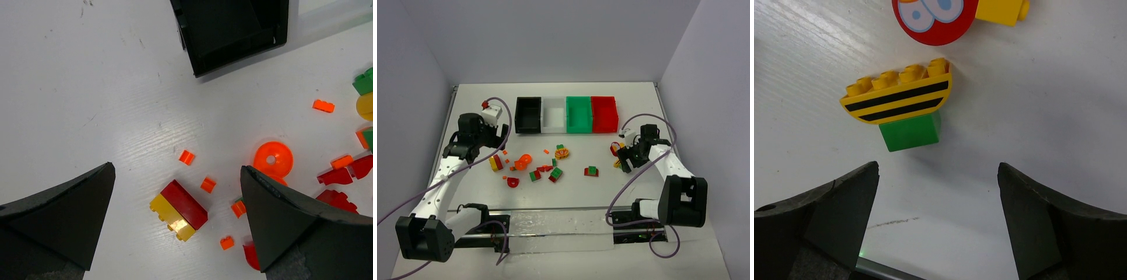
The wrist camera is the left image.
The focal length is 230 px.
Q: Is the surface at [48, 83] farther from the camera than the surface at [187, 217]? Return a boolean.
A: true
Q: Next, the distance between the surface at [135, 86] and the surface at [171, 169]. [m]
A: Around 0.126 meters.
Q: Between the surface at [136, 129] and the surface at [139, 219], how far is it (m)?
A: 0.124 meters or so.
Q: Camera distance of the surface at [171, 169] (m)?
A: It's about 0.310 meters away.
Q: If I'm looking through this camera, how far away is the surface at [136, 129] (m)?
A: The depth is 0.317 meters.
Q: How far is the surface at [187, 217] away from the surface at [48, 83] (m)?
A: Somewhere around 0.275 meters.
